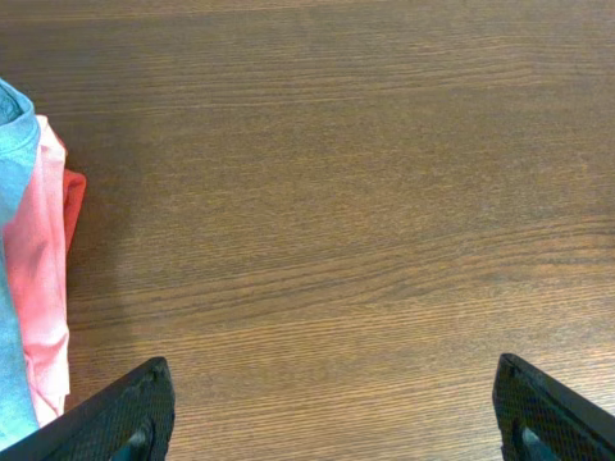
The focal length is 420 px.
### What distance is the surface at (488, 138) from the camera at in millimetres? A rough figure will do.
332 mm

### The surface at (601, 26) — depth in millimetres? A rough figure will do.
375 mm

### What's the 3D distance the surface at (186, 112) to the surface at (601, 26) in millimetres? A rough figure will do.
392 mm

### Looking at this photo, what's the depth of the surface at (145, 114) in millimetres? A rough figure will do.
342 mm

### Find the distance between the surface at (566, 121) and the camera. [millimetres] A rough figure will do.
338 mm

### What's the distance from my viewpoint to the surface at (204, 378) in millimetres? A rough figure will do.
272 mm

